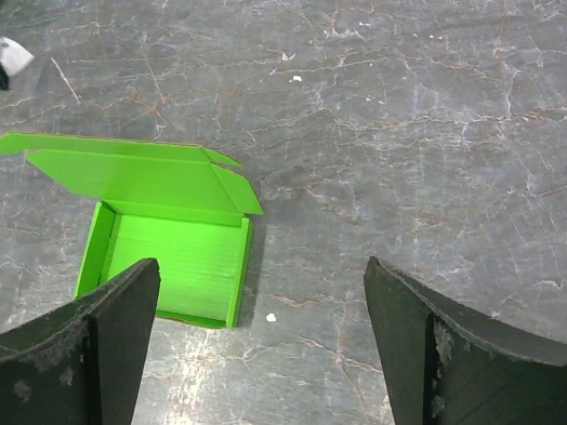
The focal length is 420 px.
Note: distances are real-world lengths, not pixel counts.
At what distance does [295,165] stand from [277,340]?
0.451 feet

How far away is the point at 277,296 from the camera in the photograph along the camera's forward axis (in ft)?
1.051

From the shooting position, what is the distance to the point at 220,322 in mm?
313

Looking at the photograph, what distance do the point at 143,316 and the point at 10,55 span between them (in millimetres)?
414

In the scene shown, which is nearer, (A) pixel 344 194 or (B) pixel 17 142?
(B) pixel 17 142

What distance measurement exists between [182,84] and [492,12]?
0.895ft

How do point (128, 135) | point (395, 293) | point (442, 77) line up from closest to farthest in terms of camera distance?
1. point (395, 293)
2. point (442, 77)
3. point (128, 135)

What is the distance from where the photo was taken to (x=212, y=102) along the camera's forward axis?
0.375m

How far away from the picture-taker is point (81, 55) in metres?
0.412

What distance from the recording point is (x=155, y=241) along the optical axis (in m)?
0.346

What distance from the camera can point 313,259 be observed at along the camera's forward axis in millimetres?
324

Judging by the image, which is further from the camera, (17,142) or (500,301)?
(500,301)

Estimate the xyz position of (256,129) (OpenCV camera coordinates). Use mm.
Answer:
(-23, -71, 361)

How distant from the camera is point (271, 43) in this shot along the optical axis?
1.253 feet

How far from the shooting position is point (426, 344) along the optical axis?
0.315ft

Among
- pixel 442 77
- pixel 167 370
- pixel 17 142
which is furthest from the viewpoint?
pixel 442 77

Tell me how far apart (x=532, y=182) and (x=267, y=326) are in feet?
0.729

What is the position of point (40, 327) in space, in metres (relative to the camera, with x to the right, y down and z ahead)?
(-0.051, 0.024, 0.087)

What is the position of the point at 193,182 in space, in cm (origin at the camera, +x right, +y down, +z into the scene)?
(-5.8, -1.9, 27.1)

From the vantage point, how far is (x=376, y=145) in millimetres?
341

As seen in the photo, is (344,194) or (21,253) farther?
(21,253)

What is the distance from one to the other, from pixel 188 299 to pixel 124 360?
220mm

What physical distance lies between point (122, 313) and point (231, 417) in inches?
8.89
